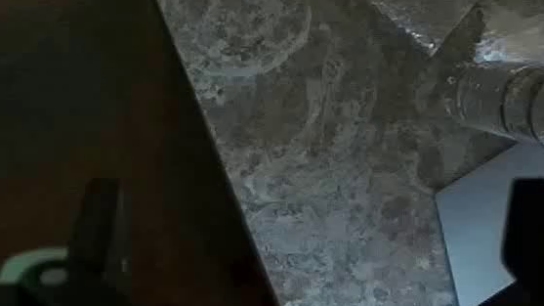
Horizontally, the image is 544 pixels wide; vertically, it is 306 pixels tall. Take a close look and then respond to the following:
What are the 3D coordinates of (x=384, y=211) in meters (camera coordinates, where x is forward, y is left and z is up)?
(0.702, -0.104, -0.055)

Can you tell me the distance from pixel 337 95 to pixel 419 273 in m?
0.197

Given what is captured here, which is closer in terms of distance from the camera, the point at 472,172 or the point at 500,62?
the point at 500,62

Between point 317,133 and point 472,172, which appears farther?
point 472,172

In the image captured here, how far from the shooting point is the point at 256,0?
62.6 centimetres

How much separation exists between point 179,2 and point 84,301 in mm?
525

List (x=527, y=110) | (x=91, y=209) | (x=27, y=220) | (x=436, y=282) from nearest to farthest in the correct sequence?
(x=91, y=209)
(x=527, y=110)
(x=436, y=282)
(x=27, y=220)

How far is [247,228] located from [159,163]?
567 mm

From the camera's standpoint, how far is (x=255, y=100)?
0.645 metres

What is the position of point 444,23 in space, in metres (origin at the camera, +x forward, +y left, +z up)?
(0.671, -0.155, 0.118)

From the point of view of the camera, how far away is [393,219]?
70.6 cm

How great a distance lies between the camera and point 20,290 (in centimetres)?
11.0

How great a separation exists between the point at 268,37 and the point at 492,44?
19.7 centimetres

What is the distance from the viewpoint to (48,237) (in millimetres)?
1182

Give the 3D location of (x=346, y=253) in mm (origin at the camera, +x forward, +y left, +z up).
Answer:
(701, -68, -95)

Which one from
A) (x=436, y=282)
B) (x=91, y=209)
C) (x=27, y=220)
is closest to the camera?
(x=91, y=209)

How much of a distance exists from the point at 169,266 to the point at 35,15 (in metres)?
0.486

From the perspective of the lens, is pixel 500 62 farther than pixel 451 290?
No

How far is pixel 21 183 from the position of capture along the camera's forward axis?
45.36 inches

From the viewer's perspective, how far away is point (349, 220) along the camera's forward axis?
2.281ft

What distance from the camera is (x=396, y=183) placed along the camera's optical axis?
69.9 cm

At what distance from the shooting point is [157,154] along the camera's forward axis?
120.6cm

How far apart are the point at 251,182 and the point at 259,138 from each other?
0.041 m
